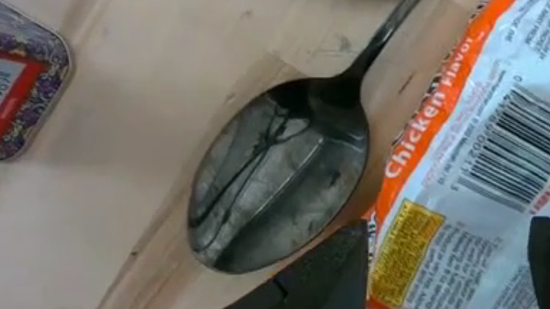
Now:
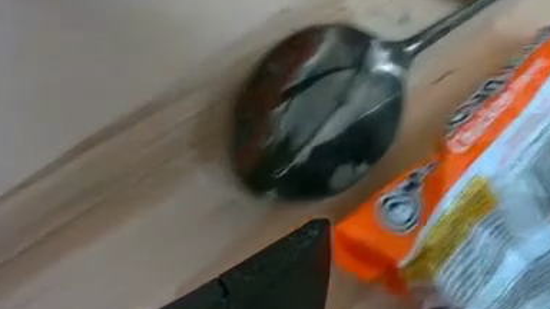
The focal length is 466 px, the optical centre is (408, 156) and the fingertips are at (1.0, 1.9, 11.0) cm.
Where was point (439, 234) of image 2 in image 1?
[382, 268]
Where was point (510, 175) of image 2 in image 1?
[443, 188]
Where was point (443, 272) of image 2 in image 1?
[409, 299]
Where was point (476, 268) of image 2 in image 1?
[448, 285]
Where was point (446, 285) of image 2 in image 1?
out of view
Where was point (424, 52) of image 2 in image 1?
[372, 68]
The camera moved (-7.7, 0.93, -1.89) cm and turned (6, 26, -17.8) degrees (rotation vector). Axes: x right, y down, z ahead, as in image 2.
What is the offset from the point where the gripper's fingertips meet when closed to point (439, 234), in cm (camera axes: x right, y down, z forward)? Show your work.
In image 1: (382, 268)
Lens distortion: small
Without the rotation = (382, 268) rotated by (-6, -26, 17.8) degrees = (94, 291)
Parallax in x = 94 - 439 = -345 px
Pixels from centre = 94 - 408 = -314 px
Depth = (focal length × move right - pixels from centre × move ahead) / parallax = (466 × (-7.7) - (-314) × (-1.89)) / (-345) = (-3588.2 - 593.46) / (-345) = -4181.66 / (-345) = 12.1 cm
Right of the camera = (x - centre x) × depth / focal length = (439 - 408) × 12.1 / 466 = 0.8 cm
Down from the camera = (y - centre y) × depth / focal length = (234 - 156) × 12.1 / 466 = 2.0 cm
Offset = (right, down, depth) - fingertips = (0.8, 2.0, 12.1) - (1.0, 1.9, 11.0) = (-0.2, 0.1, 1.1) cm
If I closed now, would that point be between the fingertips? maybe
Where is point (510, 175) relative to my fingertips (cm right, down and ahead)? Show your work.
In image 1: (443, 188)
Lens distortion: small
Without the rotation = (443, 188) rotated by (-6, -26, 17.8) degrees = (204, 217)
Parallax in x = 204 - 510 = -306 px
Pixels from centre = 204 - 408 = -204 px
Depth = (focal length × move right - pixels from centre × move ahead) / parallax = (466 × (-7.7) - (-204) × (-1.89)) / (-306) = (-3588.2 - 385.56) / (-306) = -3973.76 / (-306) = 13.0 cm
Right of the camera = (x - centre x) × depth / focal length = (510 - 408) × 13.0 / 466 = 2.8 cm
Down from the camera = (y - centre y) × depth / focal length = (175 - 156) × 13.0 / 466 = 0.5 cm
Offset = (right, down, depth) - fingertips = (2.8, 0.5, 13.0) - (1.0, 1.9, 11.0) = (1.8, -1.4, 2.0) cm
If I closed now, would that point be between the fingertips? no
